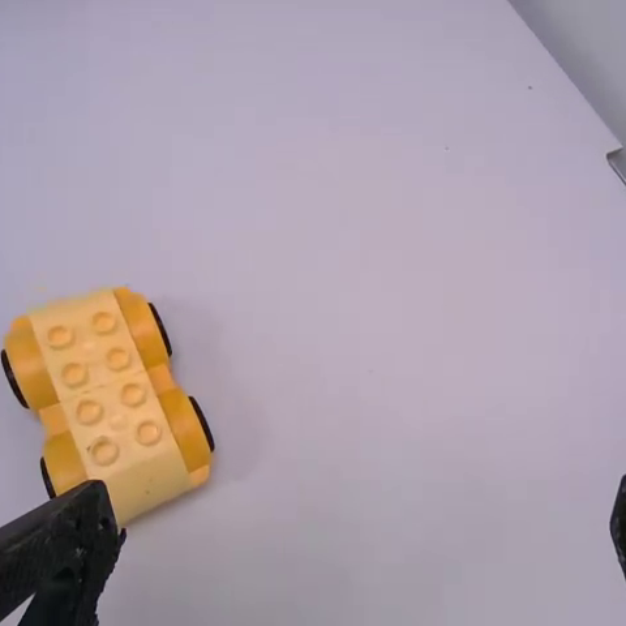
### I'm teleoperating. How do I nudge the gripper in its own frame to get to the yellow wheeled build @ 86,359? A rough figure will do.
It's 4 in left, 1 in down and 4 in forward in the gripper's frame.

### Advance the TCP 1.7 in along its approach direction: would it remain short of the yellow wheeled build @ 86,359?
yes

